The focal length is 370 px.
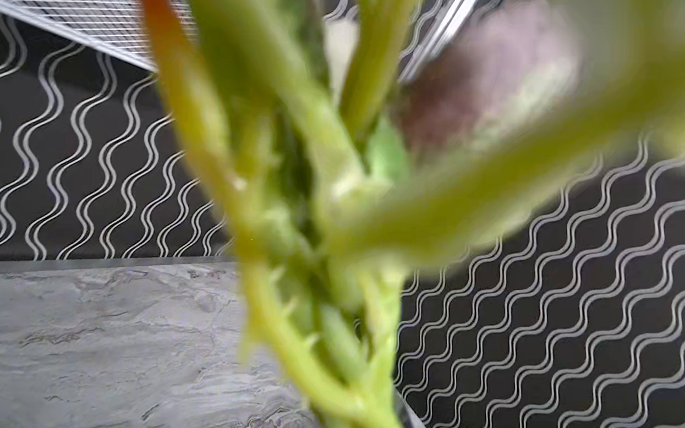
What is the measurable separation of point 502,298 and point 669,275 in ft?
0.736

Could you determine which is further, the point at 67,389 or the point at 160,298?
the point at 160,298

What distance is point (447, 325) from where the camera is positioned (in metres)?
0.650

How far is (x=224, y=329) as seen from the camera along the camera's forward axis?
0.558 metres

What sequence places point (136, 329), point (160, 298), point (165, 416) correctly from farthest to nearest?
point (160, 298) > point (136, 329) > point (165, 416)

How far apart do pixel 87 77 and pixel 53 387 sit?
0.968 ft

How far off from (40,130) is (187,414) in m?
0.329

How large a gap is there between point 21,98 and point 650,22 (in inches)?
20.03

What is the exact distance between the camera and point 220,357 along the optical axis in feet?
1.701

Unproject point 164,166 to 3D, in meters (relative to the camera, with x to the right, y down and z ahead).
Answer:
(-0.244, -0.063, 0.535)

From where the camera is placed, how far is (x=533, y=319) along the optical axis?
56.1 cm

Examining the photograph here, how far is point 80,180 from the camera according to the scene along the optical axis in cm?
47.5

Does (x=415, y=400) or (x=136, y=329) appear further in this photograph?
(x=415, y=400)

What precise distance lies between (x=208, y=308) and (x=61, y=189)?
23.2 cm

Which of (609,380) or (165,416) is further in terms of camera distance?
(609,380)

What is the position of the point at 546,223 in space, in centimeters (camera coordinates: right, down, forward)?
(32.5, 1.3, 56.1)

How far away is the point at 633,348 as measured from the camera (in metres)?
0.478

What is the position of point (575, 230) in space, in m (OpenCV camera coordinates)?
(0.357, 0.022, 0.534)

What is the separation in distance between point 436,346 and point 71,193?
0.583 m

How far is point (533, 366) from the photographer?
555 millimetres

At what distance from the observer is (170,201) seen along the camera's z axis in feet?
1.876

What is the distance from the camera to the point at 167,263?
598mm

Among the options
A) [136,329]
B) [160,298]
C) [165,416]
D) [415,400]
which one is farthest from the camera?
[415,400]
